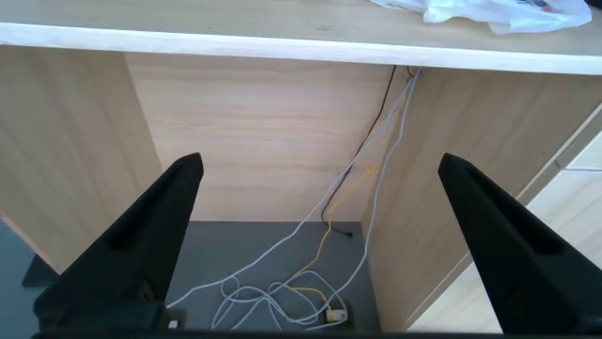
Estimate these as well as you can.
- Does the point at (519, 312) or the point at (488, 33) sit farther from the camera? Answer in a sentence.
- In this photo, of the point at (519, 312) and the point at (488, 33), the more distant one is the point at (488, 33).
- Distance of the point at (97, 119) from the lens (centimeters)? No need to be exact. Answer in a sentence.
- Along the camera's viewing axis, the point at (97, 119) is 66 cm out.
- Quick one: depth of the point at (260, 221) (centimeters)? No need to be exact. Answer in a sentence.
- The image puts the point at (260, 221) at a depth of 124 cm.
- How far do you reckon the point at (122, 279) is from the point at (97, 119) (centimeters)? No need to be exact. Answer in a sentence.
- A string stretched from the point at (122, 279) to the point at (97, 119) would measure 72 cm.
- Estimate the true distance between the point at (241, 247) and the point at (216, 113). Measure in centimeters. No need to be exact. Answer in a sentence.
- The straight-line distance between the point at (241, 247) and the point at (216, 113) is 53 cm.
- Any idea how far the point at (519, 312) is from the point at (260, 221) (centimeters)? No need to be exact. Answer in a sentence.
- From the point at (519, 312) to the point at (260, 221) it is 119 cm.
